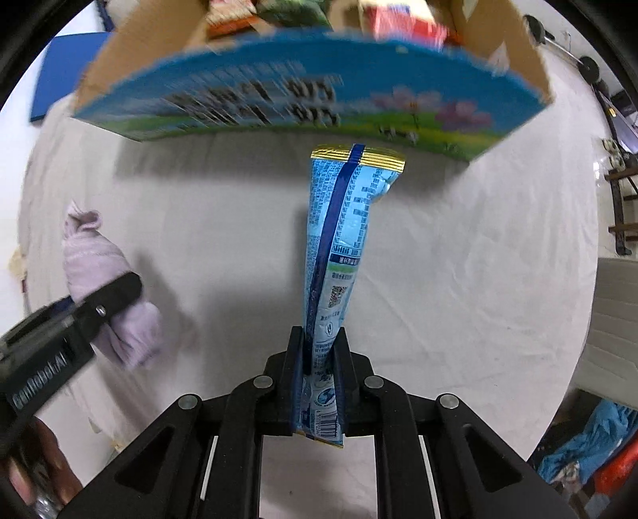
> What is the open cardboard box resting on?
The cardboard box is on the table covered with a pale cloth.
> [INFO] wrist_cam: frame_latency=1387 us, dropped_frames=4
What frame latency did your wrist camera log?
The logged frame latency was 1387 us.
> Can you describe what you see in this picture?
Black gripper jaws hold a long blue packet over a round table with a pale cloth, with an open, colourfully printed cardboard box of packages behind it and a small tied purple cloth bundle to the left.
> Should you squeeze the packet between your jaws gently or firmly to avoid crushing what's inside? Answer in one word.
Gently
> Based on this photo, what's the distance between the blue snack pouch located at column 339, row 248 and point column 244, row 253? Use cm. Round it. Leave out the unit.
12
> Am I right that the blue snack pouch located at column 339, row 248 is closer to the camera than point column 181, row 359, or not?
Yes.
